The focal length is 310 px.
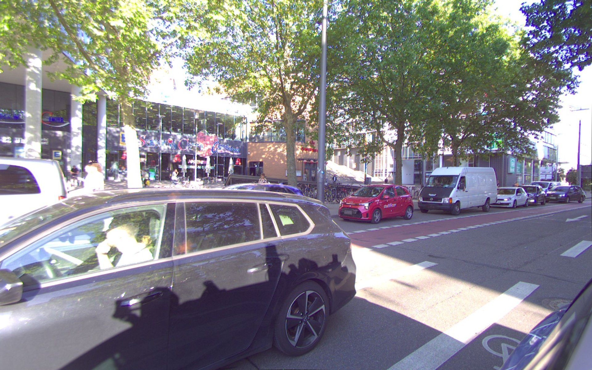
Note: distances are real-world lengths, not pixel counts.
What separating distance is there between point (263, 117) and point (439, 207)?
14440 mm

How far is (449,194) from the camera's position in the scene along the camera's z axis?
49.8 ft

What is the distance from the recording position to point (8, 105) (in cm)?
3447

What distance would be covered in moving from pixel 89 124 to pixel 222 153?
16114mm

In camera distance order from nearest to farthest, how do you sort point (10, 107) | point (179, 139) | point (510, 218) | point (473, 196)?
point (510, 218)
point (473, 196)
point (10, 107)
point (179, 139)

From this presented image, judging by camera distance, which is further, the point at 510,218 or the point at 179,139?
the point at 179,139

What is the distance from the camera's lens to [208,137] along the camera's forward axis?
42.8m

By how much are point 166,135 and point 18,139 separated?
580 inches

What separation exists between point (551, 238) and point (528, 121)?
25494mm

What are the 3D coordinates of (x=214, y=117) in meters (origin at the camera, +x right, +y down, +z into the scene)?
(-10.94, -8.70, 43.27)

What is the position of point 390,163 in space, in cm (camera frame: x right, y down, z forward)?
(2301, -411, 7167)

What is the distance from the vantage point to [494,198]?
719 inches

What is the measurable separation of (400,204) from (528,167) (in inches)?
2697

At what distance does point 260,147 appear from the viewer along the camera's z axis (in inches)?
1795

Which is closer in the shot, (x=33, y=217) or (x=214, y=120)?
(x=33, y=217)

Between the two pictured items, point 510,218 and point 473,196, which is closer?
point 510,218

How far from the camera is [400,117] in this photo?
82.6 ft

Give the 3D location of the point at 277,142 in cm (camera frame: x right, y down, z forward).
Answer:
(-215, -551, 4506)

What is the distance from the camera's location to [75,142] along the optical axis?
2691 cm

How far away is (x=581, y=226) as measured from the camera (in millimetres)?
11048

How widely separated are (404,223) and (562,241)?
445 cm

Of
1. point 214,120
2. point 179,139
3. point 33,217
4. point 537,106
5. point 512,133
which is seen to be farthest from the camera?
point 214,120

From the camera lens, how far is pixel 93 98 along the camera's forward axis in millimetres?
10994
